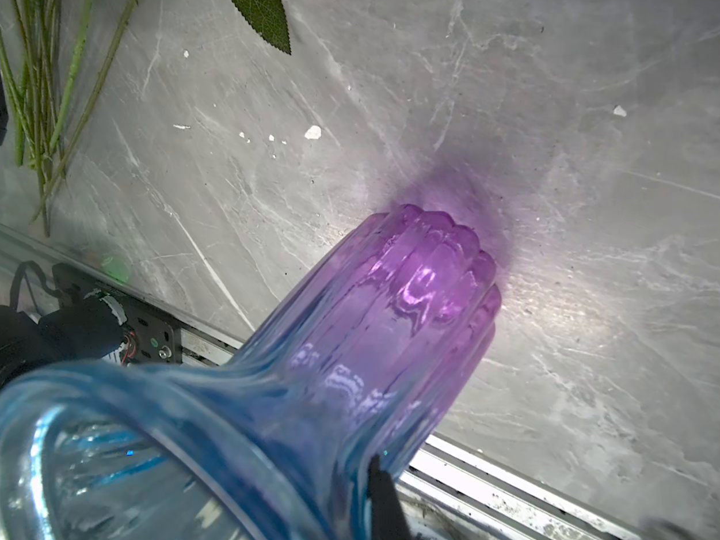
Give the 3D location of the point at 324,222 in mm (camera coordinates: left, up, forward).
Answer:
(26, 33, 287)

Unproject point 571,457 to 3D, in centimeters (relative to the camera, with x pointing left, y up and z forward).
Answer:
(-14.2, -11.9, 26.6)

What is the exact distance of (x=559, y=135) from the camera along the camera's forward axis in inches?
8.24

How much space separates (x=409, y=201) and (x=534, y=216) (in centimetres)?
7.5

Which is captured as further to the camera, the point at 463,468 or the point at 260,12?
the point at 463,468

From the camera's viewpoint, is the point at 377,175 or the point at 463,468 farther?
the point at 463,468

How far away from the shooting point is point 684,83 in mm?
183

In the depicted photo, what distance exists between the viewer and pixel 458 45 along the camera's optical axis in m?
0.215

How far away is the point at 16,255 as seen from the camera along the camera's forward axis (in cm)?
50.2

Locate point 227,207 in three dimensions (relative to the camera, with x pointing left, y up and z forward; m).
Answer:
(0.111, 0.049, 0.321)

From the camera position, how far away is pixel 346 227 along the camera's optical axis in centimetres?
28.0

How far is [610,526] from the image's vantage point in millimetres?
271

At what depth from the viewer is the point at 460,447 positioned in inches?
11.88

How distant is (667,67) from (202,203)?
31.7cm

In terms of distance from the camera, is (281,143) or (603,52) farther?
(281,143)

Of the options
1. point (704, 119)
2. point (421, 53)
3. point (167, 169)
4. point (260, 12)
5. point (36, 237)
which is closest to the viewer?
point (704, 119)

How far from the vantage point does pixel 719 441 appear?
22.6cm

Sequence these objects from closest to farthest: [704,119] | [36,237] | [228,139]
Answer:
[704,119] < [228,139] < [36,237]

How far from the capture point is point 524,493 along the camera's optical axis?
0.289 metres

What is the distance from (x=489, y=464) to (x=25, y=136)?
548mm

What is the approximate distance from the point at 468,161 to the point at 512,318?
9.7cm

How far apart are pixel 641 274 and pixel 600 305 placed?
2.6cm

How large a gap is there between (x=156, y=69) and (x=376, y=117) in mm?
193
